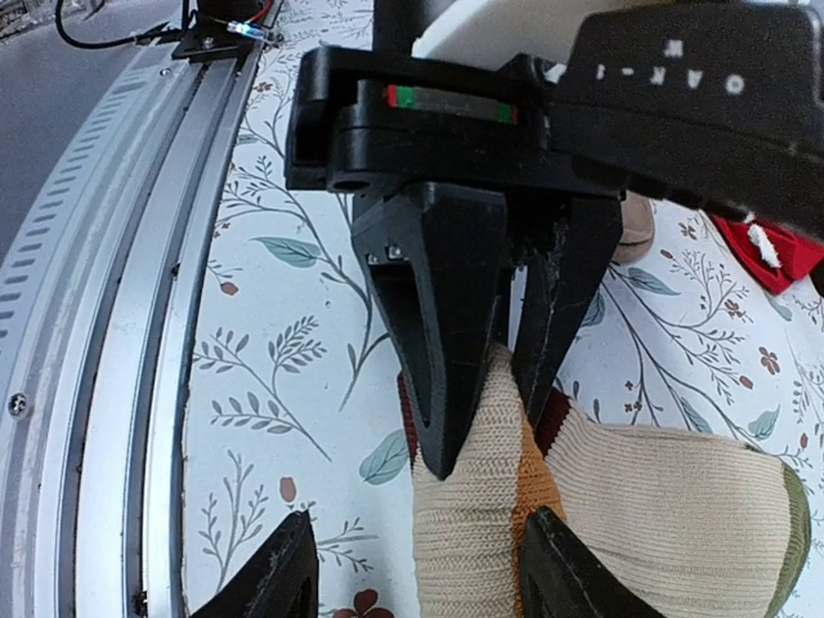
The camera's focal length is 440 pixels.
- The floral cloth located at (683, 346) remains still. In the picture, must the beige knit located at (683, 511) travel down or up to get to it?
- up
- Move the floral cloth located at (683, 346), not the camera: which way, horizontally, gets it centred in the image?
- left
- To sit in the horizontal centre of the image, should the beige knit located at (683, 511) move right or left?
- left
